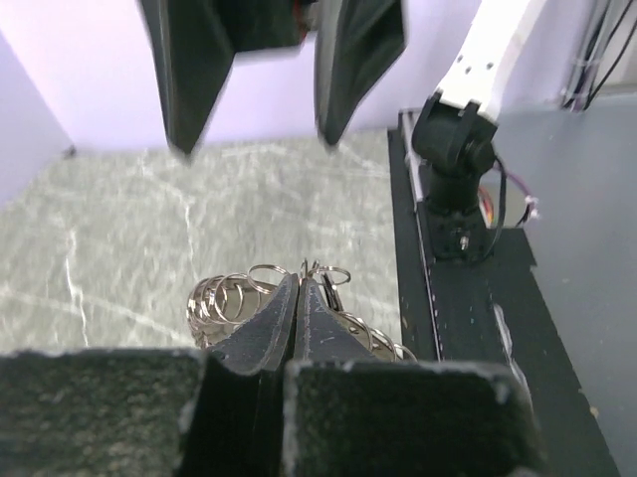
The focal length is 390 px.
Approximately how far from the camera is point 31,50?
719mm

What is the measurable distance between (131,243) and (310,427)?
0.616 meters

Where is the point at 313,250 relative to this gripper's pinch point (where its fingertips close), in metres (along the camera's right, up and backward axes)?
(0.000, 0.005, -0.366)

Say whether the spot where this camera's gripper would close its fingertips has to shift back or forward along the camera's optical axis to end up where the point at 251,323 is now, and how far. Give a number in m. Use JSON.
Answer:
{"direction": "back", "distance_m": 0.052}

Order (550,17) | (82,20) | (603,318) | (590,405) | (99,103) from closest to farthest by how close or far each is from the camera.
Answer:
(590,405) → (603,318) → (550,17) → (82,20) → (99,103)

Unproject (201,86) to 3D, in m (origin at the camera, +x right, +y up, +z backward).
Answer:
(-0.052, 0.070, -0.175)

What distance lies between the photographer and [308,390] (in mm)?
32

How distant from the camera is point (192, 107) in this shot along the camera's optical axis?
0.169m

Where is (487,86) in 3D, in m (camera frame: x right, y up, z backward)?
(0.177, 0.160, -0.402)

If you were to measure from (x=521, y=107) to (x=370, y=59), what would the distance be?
0.652m

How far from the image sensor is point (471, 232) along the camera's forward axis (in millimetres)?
483

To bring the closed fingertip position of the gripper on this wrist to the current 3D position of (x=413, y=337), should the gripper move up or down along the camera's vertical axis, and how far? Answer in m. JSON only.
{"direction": "down", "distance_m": 0.083}

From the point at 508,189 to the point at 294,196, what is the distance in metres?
0.310

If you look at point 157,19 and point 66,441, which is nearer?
point 66,441

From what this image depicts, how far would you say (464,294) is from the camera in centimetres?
42.9

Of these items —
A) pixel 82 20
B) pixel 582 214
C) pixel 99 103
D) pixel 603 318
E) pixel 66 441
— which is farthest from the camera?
pixel 99 103

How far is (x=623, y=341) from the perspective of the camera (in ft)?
1.194

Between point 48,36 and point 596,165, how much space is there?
0.941 m

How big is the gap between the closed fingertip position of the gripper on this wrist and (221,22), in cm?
13.8

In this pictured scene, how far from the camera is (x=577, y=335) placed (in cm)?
37.5

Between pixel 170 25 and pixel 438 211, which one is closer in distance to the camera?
pixel 170 25

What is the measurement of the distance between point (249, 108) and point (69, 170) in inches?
15.09

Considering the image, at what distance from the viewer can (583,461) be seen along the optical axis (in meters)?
0.301

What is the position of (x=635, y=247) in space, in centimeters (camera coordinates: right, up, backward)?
(36.3, -0.8, -43.9)

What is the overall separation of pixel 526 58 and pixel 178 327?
2.279 feet

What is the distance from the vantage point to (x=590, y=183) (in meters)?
0.528
